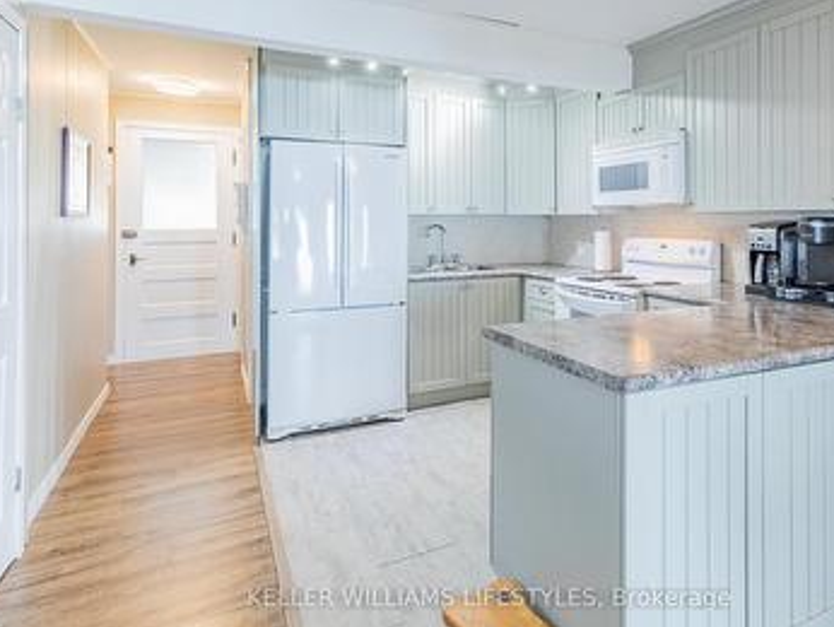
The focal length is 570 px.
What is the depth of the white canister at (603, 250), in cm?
439.8
